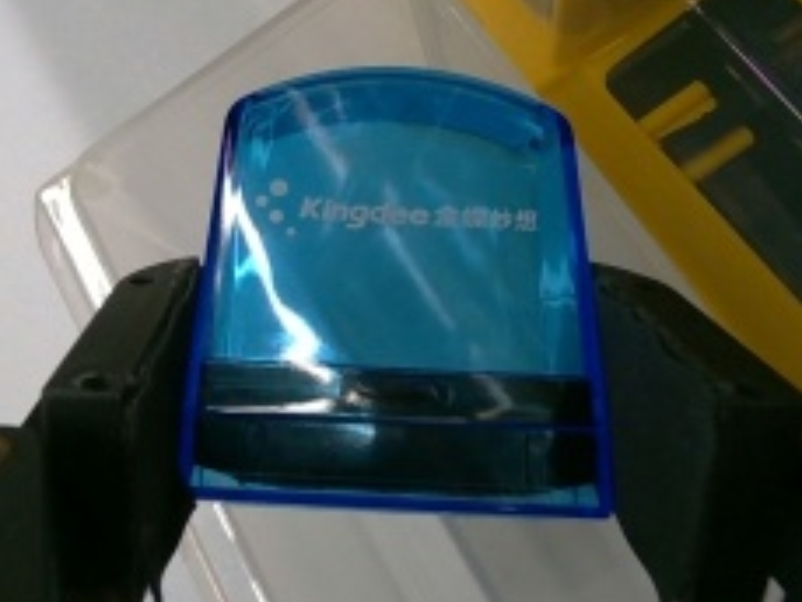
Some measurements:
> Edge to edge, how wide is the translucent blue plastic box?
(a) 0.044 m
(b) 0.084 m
a
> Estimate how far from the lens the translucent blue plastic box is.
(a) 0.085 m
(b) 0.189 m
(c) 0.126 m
a
